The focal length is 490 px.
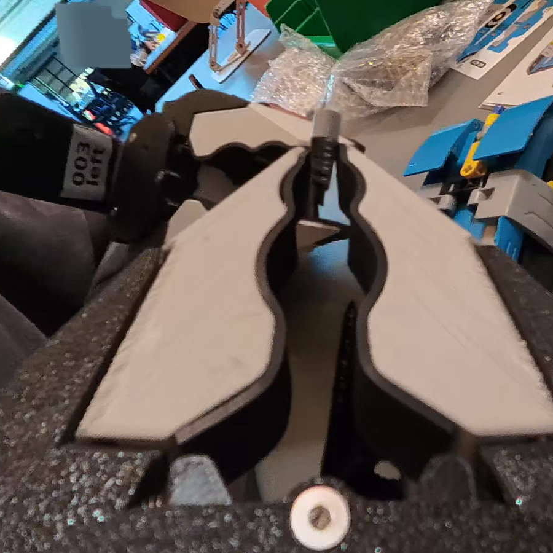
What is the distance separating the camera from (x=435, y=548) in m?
0.052

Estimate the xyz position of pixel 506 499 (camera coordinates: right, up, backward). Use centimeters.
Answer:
(2.7, -2.5, -5.9)

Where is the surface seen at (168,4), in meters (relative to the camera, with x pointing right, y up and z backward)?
(-0.265, 0.687, -1.189)

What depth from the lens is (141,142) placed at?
0.277 metres

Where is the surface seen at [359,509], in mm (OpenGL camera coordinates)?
(9, -24, -56)

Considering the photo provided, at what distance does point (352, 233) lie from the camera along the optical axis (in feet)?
0.339

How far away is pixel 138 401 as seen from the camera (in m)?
0.073

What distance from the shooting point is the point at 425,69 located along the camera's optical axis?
1.098ft

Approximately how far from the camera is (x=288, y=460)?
265mm

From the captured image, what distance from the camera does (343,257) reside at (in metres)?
0.332

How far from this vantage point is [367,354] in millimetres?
75

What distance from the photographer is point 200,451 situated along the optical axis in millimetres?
70
